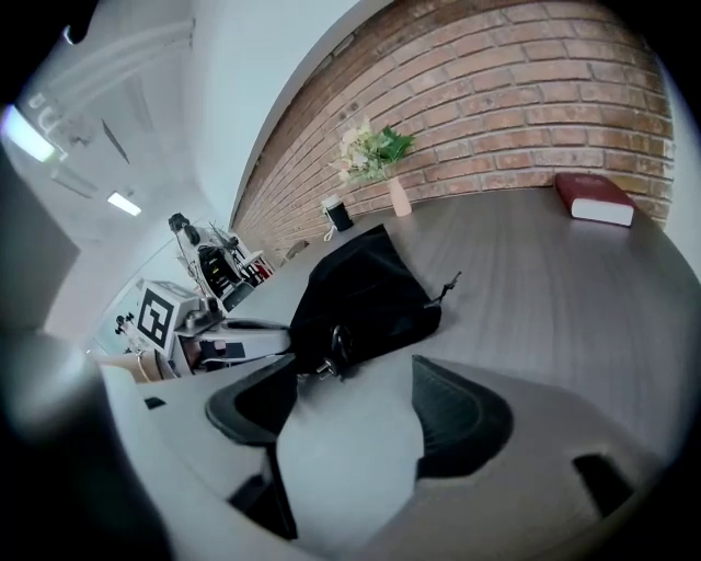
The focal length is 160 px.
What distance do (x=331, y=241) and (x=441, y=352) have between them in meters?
0.599

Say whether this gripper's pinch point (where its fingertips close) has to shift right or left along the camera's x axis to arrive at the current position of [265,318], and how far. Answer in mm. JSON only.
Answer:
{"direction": "left", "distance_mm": 225}

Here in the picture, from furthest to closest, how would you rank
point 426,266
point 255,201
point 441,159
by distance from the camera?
point 255,201
point 441,159
point 426,266

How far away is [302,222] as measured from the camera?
4.184 feet

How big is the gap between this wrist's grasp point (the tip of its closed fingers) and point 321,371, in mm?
132

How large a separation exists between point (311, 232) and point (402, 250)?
1.062m

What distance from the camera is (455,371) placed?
0.442 feet

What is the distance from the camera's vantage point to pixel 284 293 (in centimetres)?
48.6

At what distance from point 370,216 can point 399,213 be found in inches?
7.76

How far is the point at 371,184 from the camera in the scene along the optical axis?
685 mm

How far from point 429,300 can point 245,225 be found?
10.051ft

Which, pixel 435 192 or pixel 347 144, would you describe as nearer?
pixel 347 144

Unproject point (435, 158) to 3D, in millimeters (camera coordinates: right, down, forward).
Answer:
(284, -395, 453)

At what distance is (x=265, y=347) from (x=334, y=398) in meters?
0.100

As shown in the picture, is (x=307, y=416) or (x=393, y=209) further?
(x=393, y=209)

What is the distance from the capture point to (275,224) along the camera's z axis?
5.375 feet

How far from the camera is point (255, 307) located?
50.5cm

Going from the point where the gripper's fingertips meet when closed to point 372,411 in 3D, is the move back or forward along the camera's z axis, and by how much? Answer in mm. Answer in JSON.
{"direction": "forward", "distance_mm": 34}

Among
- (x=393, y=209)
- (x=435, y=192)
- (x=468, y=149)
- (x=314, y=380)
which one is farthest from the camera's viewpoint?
(x=393, y=209)

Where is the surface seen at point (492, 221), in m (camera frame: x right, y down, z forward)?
(0.306, -0.116, 0.285)

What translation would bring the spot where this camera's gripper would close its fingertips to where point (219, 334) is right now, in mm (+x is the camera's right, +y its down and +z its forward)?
(-137, 12, 40)

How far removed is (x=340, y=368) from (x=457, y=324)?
15.4 centimetres

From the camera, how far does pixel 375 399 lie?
0.492ft

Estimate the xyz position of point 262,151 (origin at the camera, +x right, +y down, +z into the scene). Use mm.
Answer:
(-655, -909, 959)

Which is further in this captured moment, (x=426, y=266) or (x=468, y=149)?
(x=468, y=149)

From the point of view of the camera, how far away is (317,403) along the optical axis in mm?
171

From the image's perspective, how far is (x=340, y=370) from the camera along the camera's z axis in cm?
19.4
